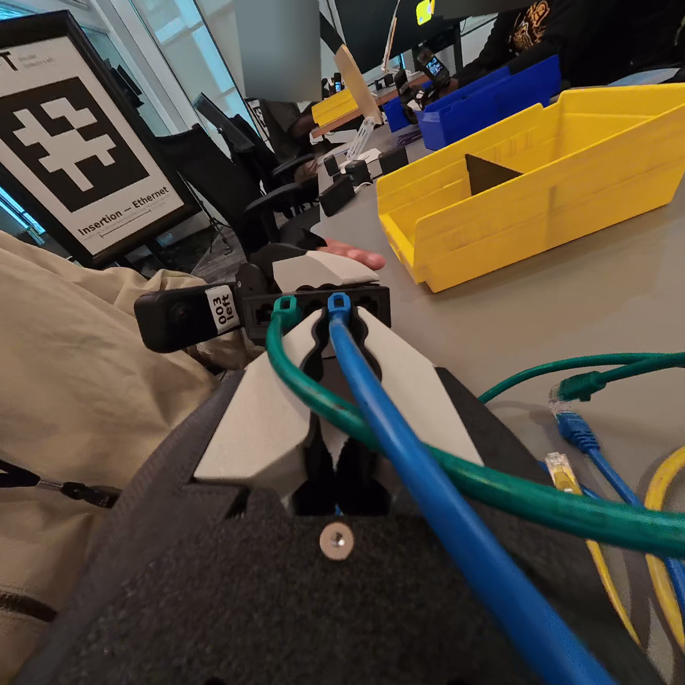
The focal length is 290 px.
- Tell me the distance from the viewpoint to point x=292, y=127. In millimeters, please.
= 1928
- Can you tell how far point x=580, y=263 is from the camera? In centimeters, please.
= 30.4
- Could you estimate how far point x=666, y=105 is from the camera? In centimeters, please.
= 29.1
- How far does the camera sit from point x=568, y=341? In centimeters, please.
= 24.7
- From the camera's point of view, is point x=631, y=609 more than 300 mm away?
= No.
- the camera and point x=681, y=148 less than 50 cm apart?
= Yes.
